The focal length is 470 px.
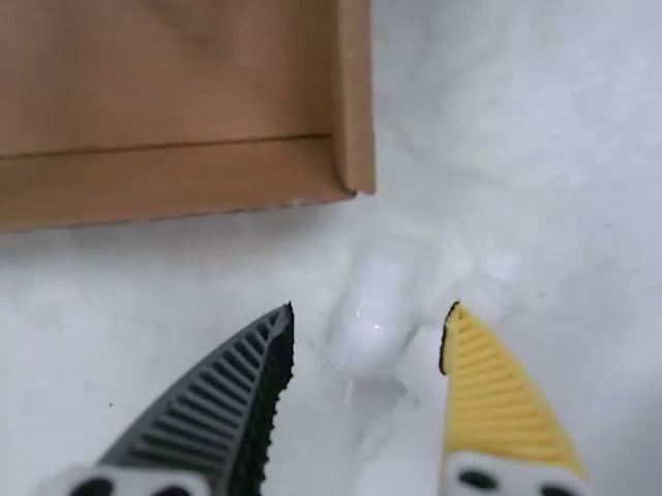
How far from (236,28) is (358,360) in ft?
0.36

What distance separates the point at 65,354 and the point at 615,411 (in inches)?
7.77

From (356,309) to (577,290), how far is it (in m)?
0.07

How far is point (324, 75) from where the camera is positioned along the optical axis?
0.393ft

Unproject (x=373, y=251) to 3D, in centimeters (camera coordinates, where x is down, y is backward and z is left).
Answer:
(0.3, -14.5, -1.7)

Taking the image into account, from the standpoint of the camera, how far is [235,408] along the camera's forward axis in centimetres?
9.2

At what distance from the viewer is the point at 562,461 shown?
0.08 metres

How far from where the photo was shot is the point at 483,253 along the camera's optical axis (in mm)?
147

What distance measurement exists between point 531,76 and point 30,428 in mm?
200

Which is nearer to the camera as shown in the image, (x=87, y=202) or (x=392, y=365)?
(x=87, y=202)

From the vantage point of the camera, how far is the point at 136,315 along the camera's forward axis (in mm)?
152

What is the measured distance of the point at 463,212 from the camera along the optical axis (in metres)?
0.14

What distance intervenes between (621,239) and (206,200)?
5.04 inches

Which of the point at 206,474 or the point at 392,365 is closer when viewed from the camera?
the point at 206,474

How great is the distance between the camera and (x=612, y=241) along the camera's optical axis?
0.480 ft

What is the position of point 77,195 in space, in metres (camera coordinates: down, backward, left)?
(-0.009, -0.093, 0.048)

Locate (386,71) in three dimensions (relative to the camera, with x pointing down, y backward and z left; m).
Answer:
(-0.045, -0.124, -0.017)

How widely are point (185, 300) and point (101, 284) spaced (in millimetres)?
26

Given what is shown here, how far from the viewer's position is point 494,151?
0.438ft

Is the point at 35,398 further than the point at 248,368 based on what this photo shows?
Yes

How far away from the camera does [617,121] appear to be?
131 millimetres
